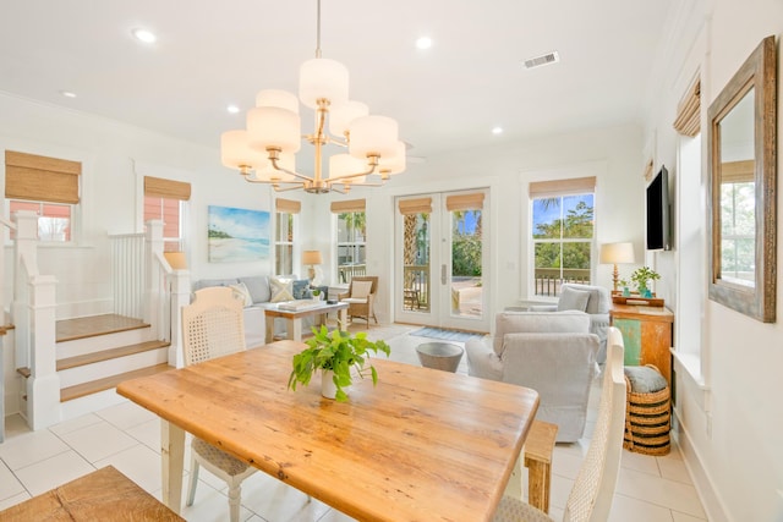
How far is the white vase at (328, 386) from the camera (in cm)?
145.1
